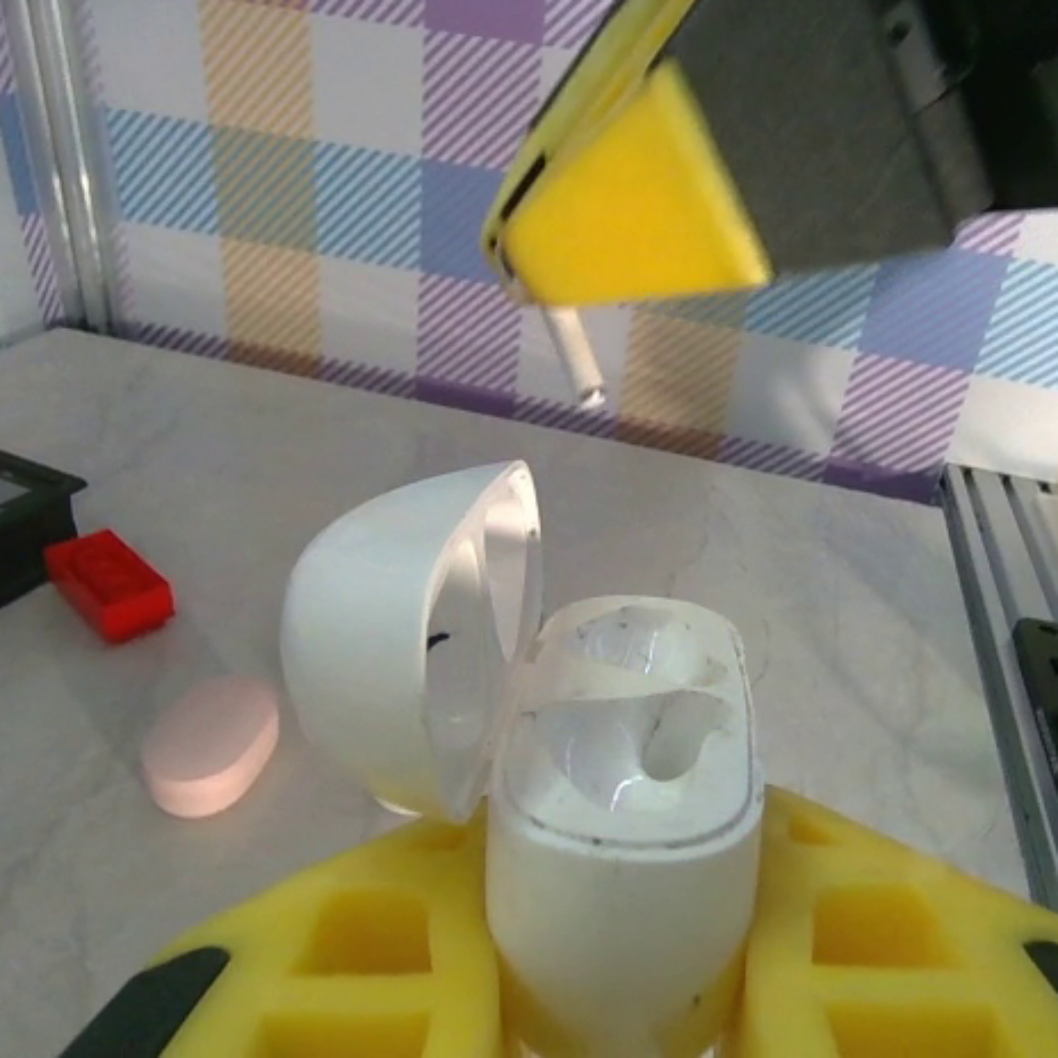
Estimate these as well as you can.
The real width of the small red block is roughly 4 centimetres.
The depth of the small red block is 41 centimetres.
